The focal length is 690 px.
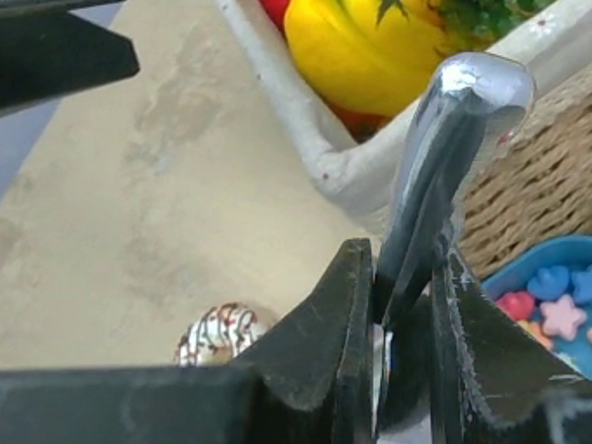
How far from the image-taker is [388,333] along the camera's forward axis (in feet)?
0.419

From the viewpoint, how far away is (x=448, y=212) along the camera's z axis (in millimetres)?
109

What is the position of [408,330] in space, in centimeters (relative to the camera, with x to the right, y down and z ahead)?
(2.1, 2.0, 12.7)

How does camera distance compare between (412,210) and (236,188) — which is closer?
(412,210)

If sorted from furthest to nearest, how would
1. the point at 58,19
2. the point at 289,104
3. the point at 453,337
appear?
the point at 289,104 → the point at 58,19 → the point at 453,337

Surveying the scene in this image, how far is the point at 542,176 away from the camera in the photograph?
0.298 m

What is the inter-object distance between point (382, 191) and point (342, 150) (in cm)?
2.3

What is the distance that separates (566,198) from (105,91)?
44.0cm

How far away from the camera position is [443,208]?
0.355 feet

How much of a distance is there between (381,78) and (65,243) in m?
0.336

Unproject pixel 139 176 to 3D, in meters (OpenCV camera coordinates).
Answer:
(-0.120, -0.037, 0.561)

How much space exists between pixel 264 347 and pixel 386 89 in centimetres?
25.8

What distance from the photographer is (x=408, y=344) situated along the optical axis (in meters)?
0.128

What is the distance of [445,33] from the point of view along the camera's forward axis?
0.317m

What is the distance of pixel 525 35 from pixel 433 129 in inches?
5.91

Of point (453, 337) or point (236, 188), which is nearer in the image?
point (453, 337)

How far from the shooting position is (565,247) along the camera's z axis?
336 millimetres

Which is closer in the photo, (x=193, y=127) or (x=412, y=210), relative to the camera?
(x=412, y=210)

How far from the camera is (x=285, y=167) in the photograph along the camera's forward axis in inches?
19.45

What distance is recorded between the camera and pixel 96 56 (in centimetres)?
23.6

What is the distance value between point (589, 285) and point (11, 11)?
0.961 ft

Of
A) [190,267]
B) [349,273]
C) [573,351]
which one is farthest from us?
[190,267]

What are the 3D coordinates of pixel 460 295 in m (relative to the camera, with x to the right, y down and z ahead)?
(0.028, 0.013, 0.114)
